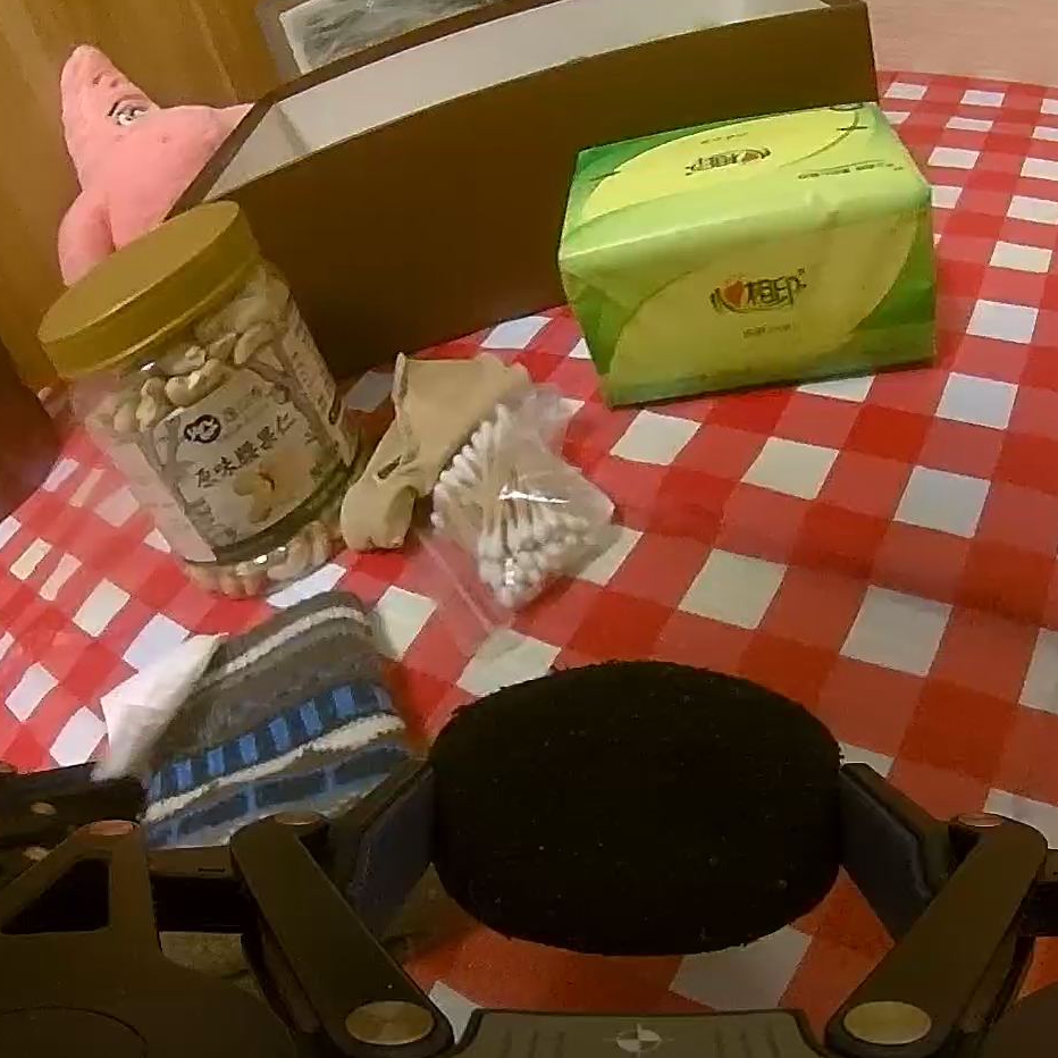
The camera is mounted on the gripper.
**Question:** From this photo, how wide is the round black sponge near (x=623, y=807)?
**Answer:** I'd put it at 6.2 centimetres.

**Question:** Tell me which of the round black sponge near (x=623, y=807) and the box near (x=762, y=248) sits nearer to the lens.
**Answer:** The round black sponge is nearer the lens.

